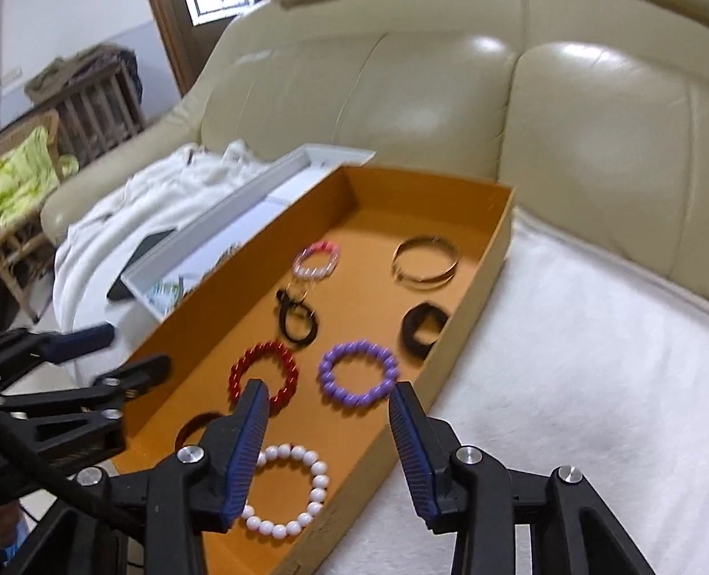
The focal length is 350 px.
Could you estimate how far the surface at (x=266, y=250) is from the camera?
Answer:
Roughly 33.0 centimetres from the viewpoint.
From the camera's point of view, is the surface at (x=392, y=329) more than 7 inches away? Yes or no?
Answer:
Yes.
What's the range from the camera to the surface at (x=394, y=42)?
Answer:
I'd say 48.0 centimetres.
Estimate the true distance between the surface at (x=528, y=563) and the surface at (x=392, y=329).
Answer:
Just about 20.1 centimetres.
